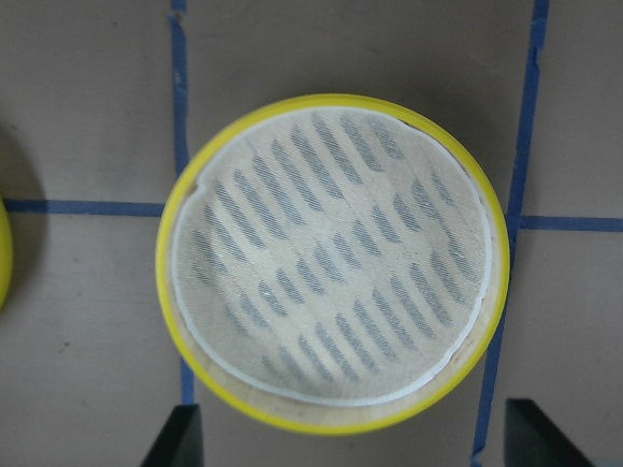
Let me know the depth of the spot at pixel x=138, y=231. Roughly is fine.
37 centimetres
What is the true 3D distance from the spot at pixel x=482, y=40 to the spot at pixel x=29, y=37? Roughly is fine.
30 centimetres
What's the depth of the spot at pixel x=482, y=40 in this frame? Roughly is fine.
33 centimetres
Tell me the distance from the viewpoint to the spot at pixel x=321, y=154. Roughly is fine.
33 centimetres
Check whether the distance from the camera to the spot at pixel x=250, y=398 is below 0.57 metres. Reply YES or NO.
YES
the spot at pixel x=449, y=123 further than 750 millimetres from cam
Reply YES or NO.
NO
